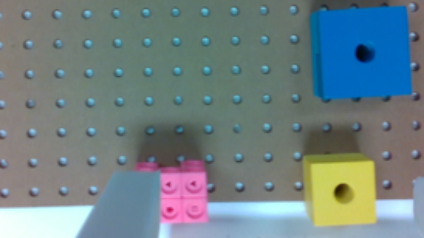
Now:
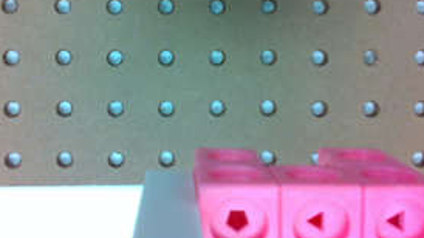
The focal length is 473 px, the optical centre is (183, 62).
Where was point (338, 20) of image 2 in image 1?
[219, 107]
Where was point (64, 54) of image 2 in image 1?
[62, 130]
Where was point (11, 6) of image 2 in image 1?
[32, 103]
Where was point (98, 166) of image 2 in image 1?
[82, 194]
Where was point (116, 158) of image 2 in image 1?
[93, 189]
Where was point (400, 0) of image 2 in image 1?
[254, 96]
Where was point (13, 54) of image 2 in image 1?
[33, 130]
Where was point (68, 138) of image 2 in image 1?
[65, 178]
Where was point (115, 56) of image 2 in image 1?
[91, 130]
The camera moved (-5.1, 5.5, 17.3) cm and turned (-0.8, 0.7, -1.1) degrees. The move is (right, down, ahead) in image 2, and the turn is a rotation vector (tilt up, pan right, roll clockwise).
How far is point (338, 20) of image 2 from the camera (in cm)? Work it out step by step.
In image 1: (219, 107)
Lens distortion: small
Corrected for the turn = (219, 107) rotated by (0.8, -0.7, 1.1) degrees = (212, 101)
Disparity in x = 212 − 338 = -126 px
Pixels from centre = 212 − 183 = 29 px
Depth = (focal length × move right − pixels from centre × move ahead) ÷ disparity = (473 × (-5.1) − 29 × 17.3) ÷ (-126) = (-2412.3 − 501.7) ÷ (-126) = -2914 ÷ (-126) = 23.1 cm
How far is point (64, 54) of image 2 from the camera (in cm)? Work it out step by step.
In image 1: (62, 130)
Lens distortion: small
Corrected for the turn = (62, 130) rotated by (0.8, -0.7, 1.1) degrees = (55, 121)
Disparity in y = 121 − 54 = 67 px
Pixels from centre = 121 − 62 = 59 px
Depth = (focal length × move down − pixels from centre × move ahead) ÷ disparity = (473 × 5.5 − 59 × 17.3) ÷ 67 = (2601.5 − 1020.7) ÷ 67 = 1580.8 ÷ 67 = 23.6 cm
